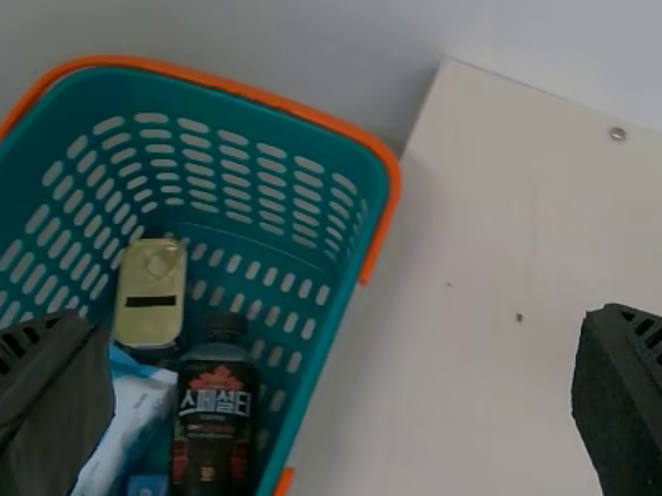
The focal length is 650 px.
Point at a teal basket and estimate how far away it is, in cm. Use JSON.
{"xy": [118, 153], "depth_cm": 54.1}
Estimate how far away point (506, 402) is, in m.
0.457
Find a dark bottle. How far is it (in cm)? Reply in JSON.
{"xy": [218, 382], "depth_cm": 51.0}
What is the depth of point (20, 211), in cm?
45.7
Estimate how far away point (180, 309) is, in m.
0.554
